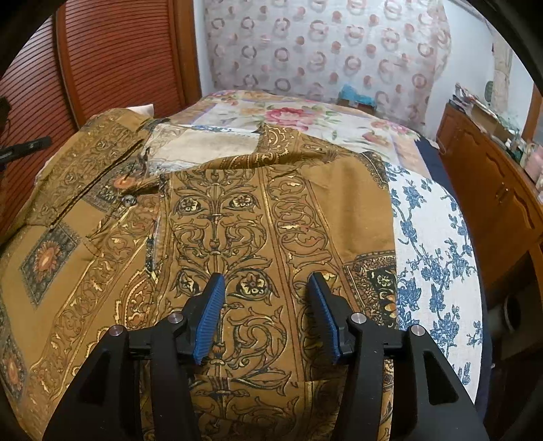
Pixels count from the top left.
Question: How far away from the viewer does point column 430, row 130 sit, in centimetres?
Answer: 134.7 cm

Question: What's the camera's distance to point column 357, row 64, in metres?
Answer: 1.255 m

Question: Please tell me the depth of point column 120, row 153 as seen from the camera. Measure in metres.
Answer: 0.237 m

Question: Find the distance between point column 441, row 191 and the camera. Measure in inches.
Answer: 7.5 in

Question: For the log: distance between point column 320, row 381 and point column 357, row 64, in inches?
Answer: 78.8 in

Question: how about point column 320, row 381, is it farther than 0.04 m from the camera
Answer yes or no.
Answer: yes

